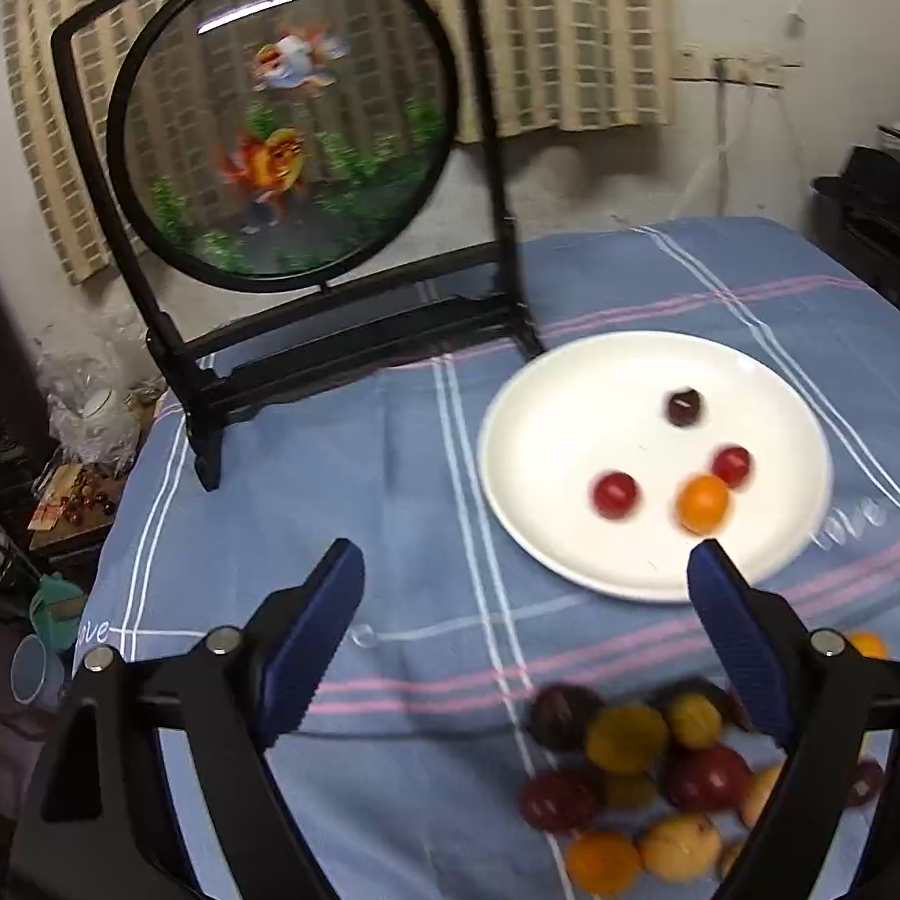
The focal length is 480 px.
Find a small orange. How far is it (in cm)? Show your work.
Location: (702, 503)
Edge pixels: (688, 531), (718, 476)
Apparent size = √((718 - 688)² + (531 - 476)²) = 63 px
Real size ≈ 4.0 cm
Depth = focal length · real size / apparent size = 480 · 4.0 / 63 = 30.5 cm
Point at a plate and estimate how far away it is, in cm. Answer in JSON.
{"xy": [548, 418], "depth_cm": 39.0}
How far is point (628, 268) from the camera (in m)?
0.548
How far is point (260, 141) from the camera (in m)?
0.295
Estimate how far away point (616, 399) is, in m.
0.402
